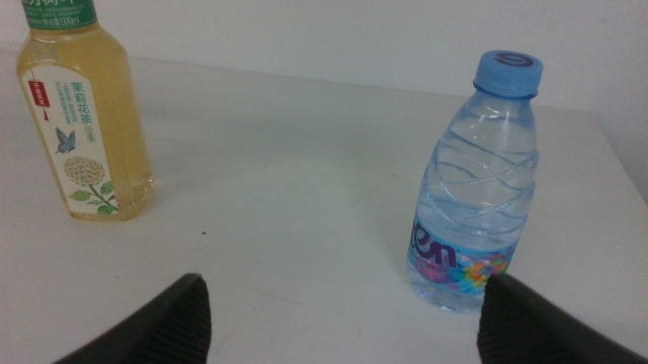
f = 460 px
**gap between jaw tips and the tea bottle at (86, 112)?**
Something like 25.6 centimeters.

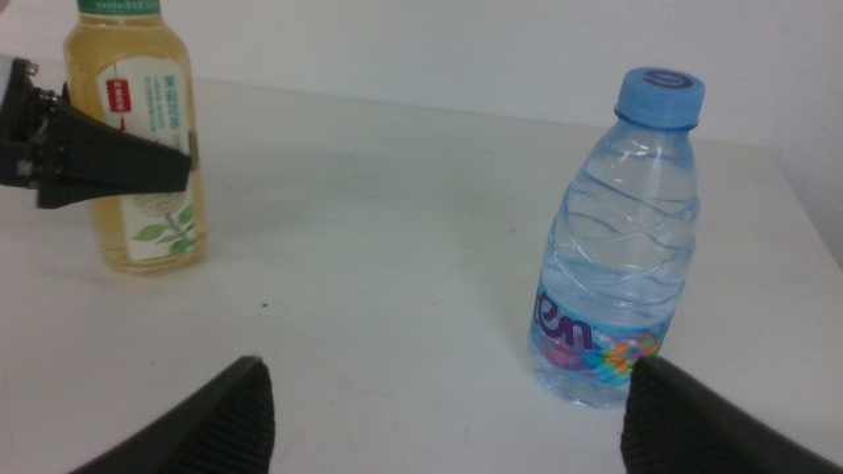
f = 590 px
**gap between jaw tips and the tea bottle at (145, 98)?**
Something like 25.7 centimeters.

